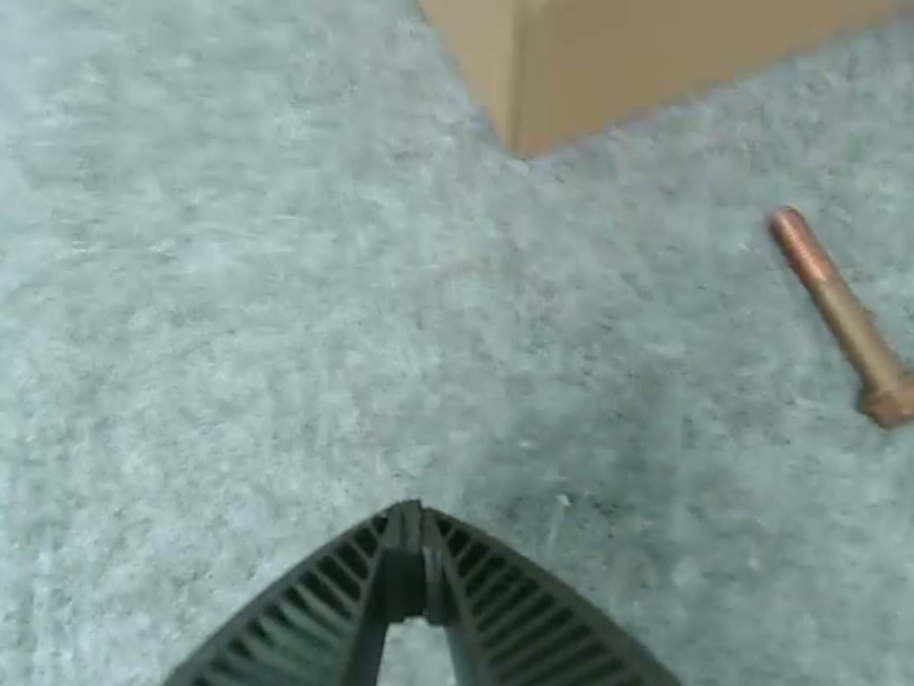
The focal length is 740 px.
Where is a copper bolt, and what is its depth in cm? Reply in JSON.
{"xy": [896, 395], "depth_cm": 20.4}
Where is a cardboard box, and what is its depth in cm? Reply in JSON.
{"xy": [559, 70], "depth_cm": 21.8}
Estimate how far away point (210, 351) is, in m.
0.227
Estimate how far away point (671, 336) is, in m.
0.227
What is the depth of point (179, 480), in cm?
21.4
